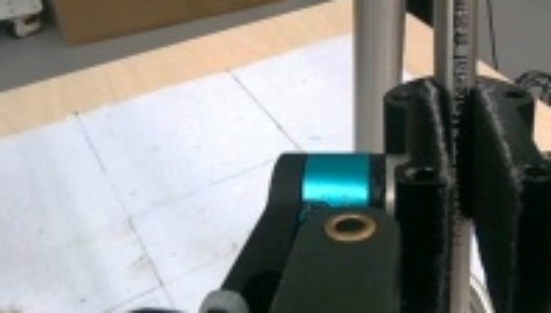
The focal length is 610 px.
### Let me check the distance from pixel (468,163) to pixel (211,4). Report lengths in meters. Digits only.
1.89

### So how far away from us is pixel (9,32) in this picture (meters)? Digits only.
1.94

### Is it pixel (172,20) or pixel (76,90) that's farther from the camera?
pixel (172,20)

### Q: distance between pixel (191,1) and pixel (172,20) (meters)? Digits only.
0.08

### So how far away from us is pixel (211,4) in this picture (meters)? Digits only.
1.91

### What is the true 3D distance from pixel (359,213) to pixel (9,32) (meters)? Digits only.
2.06

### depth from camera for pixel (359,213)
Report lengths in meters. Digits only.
0.07

